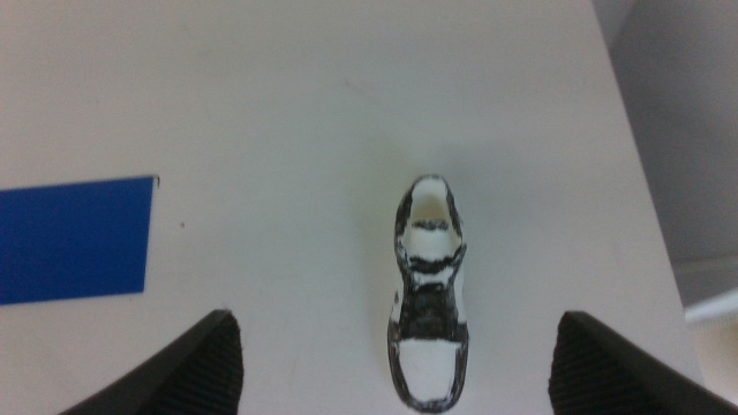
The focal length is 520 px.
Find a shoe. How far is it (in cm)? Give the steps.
Pixel: (429, 292)
Endpoints: (396, 293), (461, 293)
Size in pixels = 461 - 396 = 65 px
Actual size ~ 4.1 cm
Depth = focal length * actual size / size in pixels = 520 * 4.1 / 65 = 32.8 cm
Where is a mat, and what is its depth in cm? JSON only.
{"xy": [73, 235], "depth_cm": 41.9}
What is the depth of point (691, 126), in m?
0.549
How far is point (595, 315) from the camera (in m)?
0.359
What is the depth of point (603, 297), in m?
0.363
